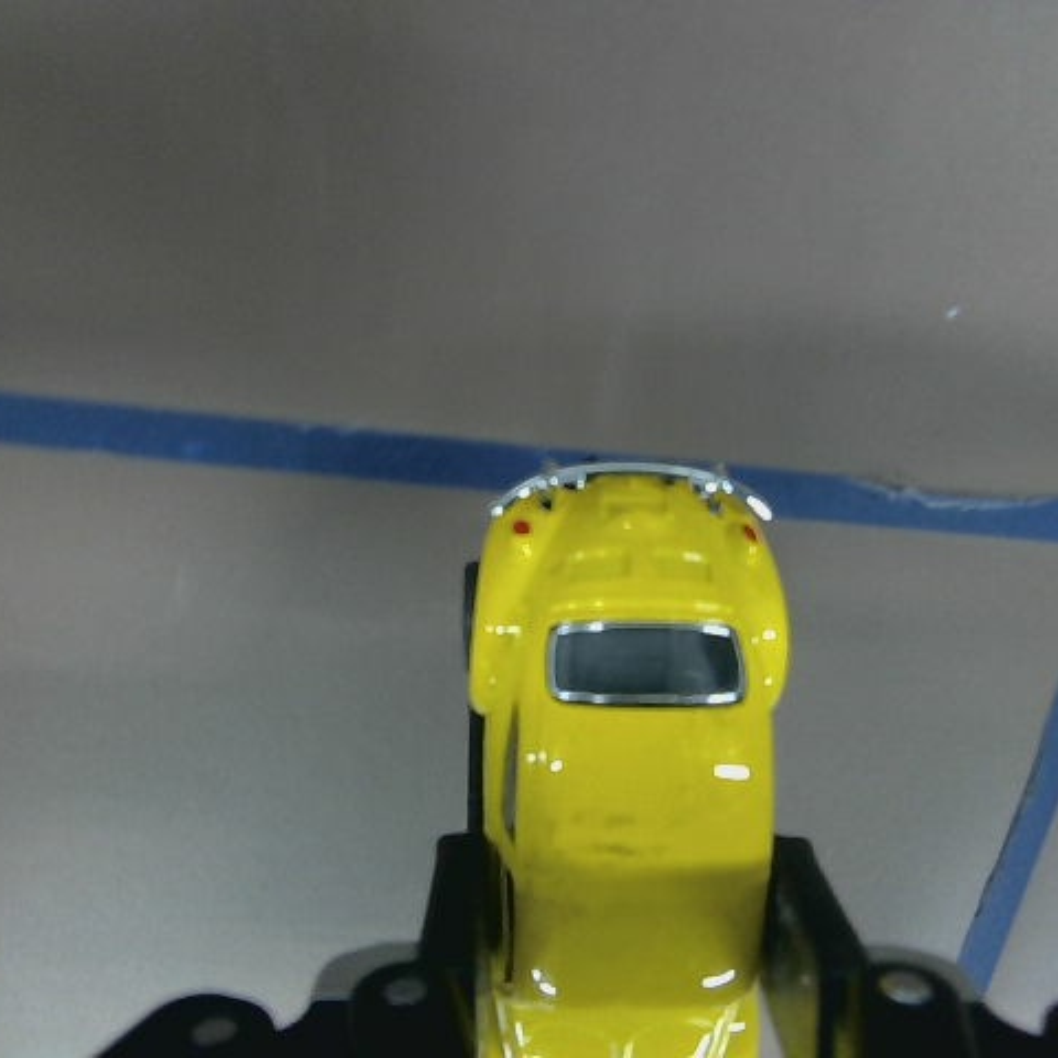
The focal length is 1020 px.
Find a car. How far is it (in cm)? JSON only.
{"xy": [624, 589], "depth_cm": 13.6}
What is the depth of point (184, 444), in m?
0.186
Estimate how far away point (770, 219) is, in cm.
17.4
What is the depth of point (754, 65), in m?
0.165
